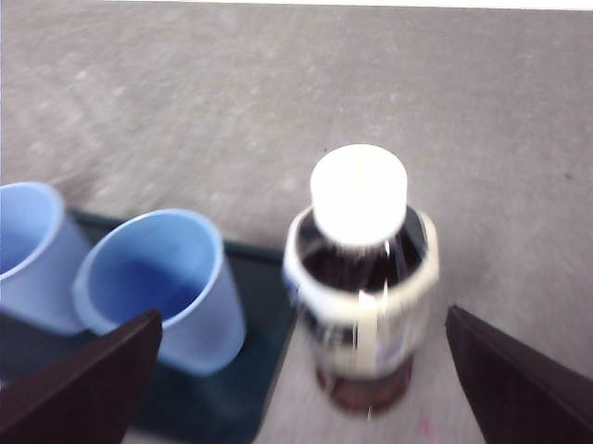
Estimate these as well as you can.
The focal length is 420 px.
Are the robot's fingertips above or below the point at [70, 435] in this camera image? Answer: In the camera image, the robot's fingertips are above the point at [70, 435].
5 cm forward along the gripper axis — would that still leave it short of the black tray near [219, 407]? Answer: Yes
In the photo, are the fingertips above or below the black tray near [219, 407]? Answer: The fingertips appear above the black tray near [219, 407] in the photo.
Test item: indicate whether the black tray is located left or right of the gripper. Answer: Left, I think.
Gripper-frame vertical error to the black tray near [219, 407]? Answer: Move the gripper 15.5 cm down.
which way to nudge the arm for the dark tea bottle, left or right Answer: For the dark tea bottle, it's right.
